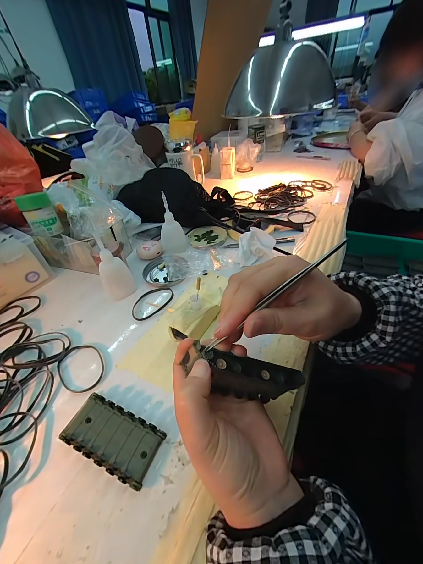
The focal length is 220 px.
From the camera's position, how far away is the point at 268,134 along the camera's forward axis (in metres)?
0.974

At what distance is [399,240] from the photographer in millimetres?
672

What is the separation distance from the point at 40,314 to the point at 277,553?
38.2 centimetres

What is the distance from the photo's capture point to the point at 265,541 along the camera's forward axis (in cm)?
11.6

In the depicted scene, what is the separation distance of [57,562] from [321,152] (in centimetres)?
120.9

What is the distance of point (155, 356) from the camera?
0.876ft

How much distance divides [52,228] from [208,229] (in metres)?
0.298

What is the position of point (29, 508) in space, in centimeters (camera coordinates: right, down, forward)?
(-14.7, 18.3, 17.5)

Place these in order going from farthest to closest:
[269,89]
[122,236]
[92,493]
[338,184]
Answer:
[338,184]
[269,89]
[122,236]
[92,493]

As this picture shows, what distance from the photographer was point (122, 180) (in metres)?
0.477

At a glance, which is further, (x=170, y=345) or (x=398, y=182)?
(x=398, y=182)

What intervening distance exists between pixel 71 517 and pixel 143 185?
1.643 feet

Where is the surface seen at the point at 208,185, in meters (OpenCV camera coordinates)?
(-0.010, -0.343, 0.771)

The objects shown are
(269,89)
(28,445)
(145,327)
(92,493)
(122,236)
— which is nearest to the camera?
(92,493)

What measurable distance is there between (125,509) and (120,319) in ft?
0.663

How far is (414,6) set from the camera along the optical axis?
0.883 m

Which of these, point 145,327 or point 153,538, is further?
point 145,327

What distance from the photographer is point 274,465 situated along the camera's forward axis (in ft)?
0.482

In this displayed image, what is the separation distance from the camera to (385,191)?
86.8cm

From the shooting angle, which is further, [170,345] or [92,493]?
[170,345]

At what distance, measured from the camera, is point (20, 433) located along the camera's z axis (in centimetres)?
21.4

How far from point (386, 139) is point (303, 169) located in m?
0.253

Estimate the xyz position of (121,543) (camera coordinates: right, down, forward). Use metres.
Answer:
(-0.066, 0.191, 0.158)
